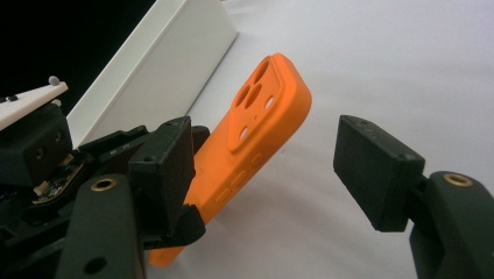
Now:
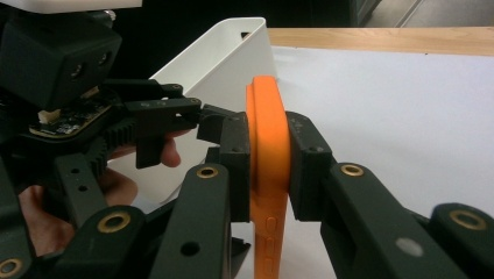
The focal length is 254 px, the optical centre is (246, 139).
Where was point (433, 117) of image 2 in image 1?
[383, 38]
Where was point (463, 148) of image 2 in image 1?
[407, 64]
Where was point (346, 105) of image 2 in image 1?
[300, 45]
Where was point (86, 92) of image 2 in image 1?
moved
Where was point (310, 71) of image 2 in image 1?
[269, 17]
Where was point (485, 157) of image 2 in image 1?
[428, 70]
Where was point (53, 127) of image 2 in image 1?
moved
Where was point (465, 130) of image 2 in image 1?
[412, 45]
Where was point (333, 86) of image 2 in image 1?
[290, 28]
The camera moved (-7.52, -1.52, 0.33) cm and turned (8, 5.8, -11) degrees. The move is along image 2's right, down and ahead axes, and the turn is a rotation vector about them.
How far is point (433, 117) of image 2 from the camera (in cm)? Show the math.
Match in image 1: (383, 38)
Lens distortion: small
With the camera's turn undone = (383, 38) rotated by (-8, -5.8, 11) degrees = (359, 104)
Disparity in x = 359 - 433 = -74 px
Pixels from centre = 359 - 246 = 113 px
Depth = (focal length × move right - pixels from centre × move ahead) / disparity = (254 × (-7.52) - 113 × 0.33) / (-74) = (-1910.08 - 37.29) / (-74) = -1947.37 / (-74) = 26.3 cm
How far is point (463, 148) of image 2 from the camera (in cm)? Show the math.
Match in image 1: (407, 64)
Lens distortion: small
With the camera's turn undone = (407, 64) rotated by (-8, -5.8, 11) degrees = (377, 131)
Disparity in x = 377 - 463 = -86 px
Pixels from centre = 377 - 246 = 131 px
Depth = (focal length × move right - pixels from centre × move ahead) / disparity = (254 × (-7.52) - 131 × 0.33) / (-86) = (-1910.08 - 43.23) / (-86) = -1953.31 / (-86) = 22.7 cm
